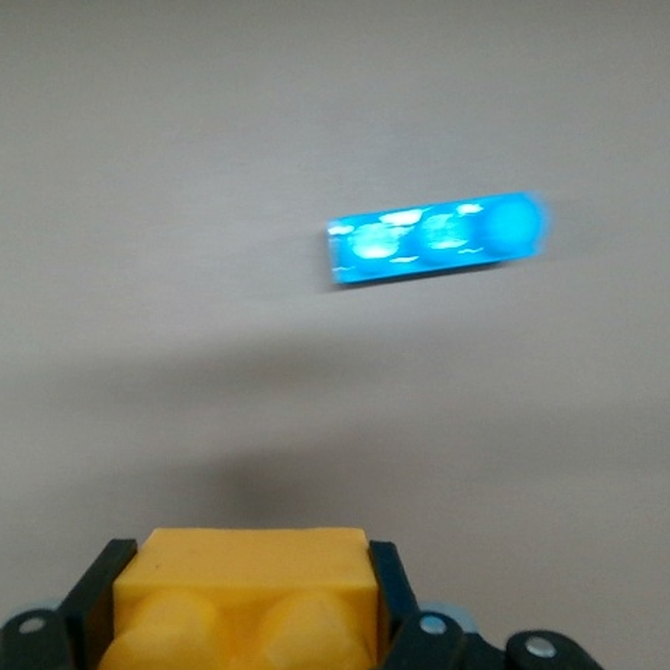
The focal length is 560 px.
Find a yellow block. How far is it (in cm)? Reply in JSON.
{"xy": [222, 611], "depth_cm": 12.8}
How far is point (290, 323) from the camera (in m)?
0.31
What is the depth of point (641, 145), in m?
0.30
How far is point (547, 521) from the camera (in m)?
0.32
